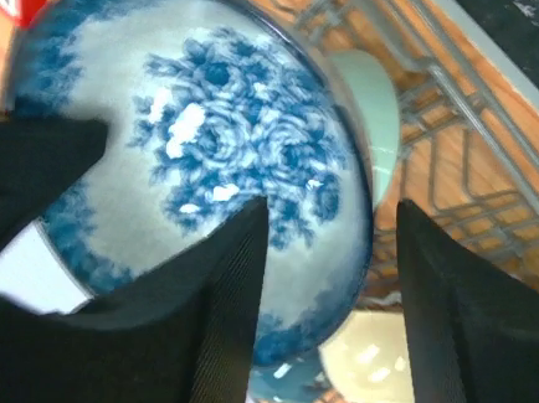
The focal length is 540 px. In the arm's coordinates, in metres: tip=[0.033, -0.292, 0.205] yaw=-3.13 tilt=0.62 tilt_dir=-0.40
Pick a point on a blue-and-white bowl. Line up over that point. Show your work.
Blue-and-white bowl: pixel (149, 52)
Spot straight below the gripper: (353, 178)
Gap right in the image ~ -0.074 m
Gap up in the image ~ 0.022 m
Image right, in the arm's axes = (cos(yaw), sin(yaw)) = (cos(-3.13), sin(-3.13)) = (-1.000, -0.012)
Image up, in the arm's axes = (-sin(yaw), cos(yaw)) = (0.012, -1.000)
Move = gap right * image right + gap up * image up = -0.074 * (-1.000, -0.012) + 0.022 * (0.012, -1.000) = (0.074, -0.021) m
New position = tip + move = (0.033, -0.292) + (0.074, -0.021) = (0.107, -0.313) m
Distance to move = sqrt(0.074**2 + (-0.021)**2) = 0.077 m
Already lined up (within 0.02 m)? 0.077 >= 0.02, so no
